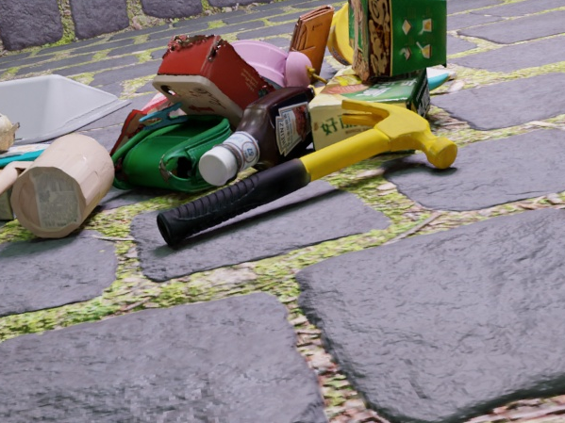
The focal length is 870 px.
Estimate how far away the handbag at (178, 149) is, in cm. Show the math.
Opposite edges: (115, 184), (227, 120)
Real span ≈ 14.5 cm
Span in pixels = √((227 − 115)² + (184 − 120)²) = 129 px
Depth = focal length × real span / span in pixels = 870 × 14.5 / 129 = 97.8 cm
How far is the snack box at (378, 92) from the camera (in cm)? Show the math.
Opposite edges: (309, 116), (427, 81)
Real span ≈ 14.9 cm
Span in pixels = √((427 − 309)² + (116 − 81)²) = 123 px
Depth = focal length × real span / span in pixels = 870 × 14.9 / 123 = 105.4 cm
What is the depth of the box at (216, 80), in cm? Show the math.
Opposite edges: (167, 45), (244, 113)
Real span ≈ 12.1 cm
Span in pixels = √((244 − 167)² + (113 − 45)²) = 103 px
Depth = focal length × real span / span in pixels = 870 × 12.1 / 103 = 102.2 cm
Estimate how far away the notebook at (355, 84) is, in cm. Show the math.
Opposite edges: (328, 81), (454, 77)
Real span ≈ 18.9 cm
Span in pixels = √((454 − 328)² + (81 − 77)²) = 126 px
Depth = focal length × real span / span in pixels = 870 × 18.9 / 126 = 130.5 cm
